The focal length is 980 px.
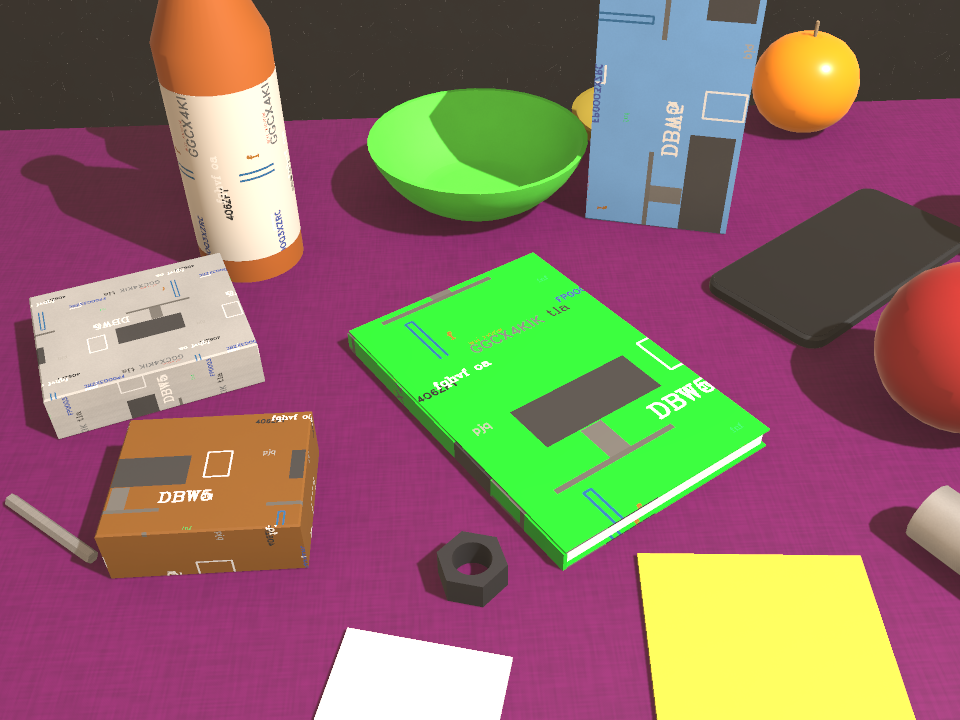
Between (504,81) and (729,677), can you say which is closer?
(729,677)

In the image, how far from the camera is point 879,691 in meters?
0.361

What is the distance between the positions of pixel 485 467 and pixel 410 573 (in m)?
0.059

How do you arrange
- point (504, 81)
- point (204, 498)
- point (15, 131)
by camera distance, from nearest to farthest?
point (204, 498) → point (15, 131) → point (504, 81)

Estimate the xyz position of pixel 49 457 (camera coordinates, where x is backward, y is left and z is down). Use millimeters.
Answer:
(-461, 202, 46)

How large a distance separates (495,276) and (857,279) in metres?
0.202

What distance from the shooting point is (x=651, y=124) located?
1.839 ft

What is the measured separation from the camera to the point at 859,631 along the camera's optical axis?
0.381 meters

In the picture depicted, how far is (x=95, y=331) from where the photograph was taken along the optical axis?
49.1cm

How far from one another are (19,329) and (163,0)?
19.5 cm

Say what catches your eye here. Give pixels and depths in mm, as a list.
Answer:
- phone (836,266): 555 mm
- box (141,344): 483 mm

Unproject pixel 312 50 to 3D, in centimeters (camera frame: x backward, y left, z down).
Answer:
(-85.5, 14.6, -27.0)

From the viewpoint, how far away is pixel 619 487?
1.400 ft

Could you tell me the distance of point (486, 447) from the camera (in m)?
0.446

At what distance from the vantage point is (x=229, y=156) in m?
0.512

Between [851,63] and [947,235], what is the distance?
5.82 inches

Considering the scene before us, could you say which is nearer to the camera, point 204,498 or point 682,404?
point 204,498

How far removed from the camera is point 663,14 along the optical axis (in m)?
0.519
